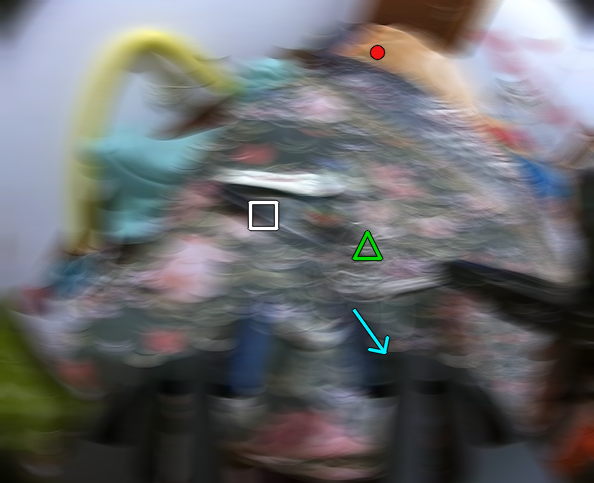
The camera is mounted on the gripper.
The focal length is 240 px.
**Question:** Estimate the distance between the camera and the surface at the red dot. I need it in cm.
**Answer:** roughly 34.8 centimetres

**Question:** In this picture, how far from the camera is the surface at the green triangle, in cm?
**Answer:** roughly 18.5 centimetres

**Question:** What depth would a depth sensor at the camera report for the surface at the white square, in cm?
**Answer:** roughly 17.2 centimetres

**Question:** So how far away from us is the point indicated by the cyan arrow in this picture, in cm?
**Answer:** roughly 6.9 centimetres

